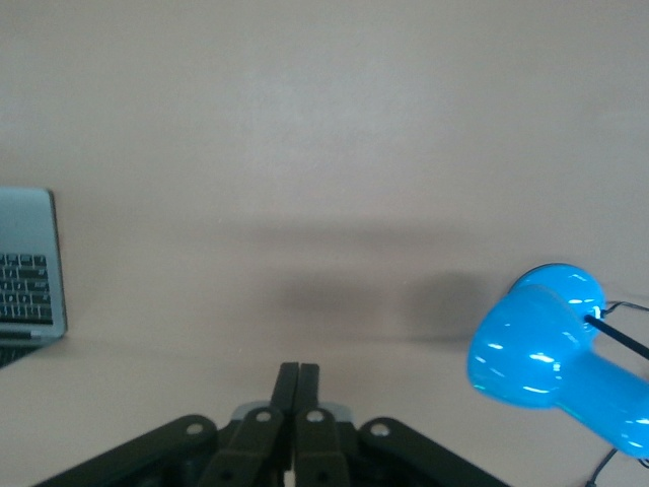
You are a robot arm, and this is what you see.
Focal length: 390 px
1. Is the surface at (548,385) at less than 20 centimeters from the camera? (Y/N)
N
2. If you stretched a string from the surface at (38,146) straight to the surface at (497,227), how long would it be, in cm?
62.5 centimeters
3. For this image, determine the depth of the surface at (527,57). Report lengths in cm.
Its depth is about 48.9 centimeters.
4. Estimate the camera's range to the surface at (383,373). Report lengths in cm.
It's roughly 57.8 centimeters from the lens.
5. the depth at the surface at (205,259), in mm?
That's 544 millimeters.
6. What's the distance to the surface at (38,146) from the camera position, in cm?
Estimated at 51.5 centimeters.
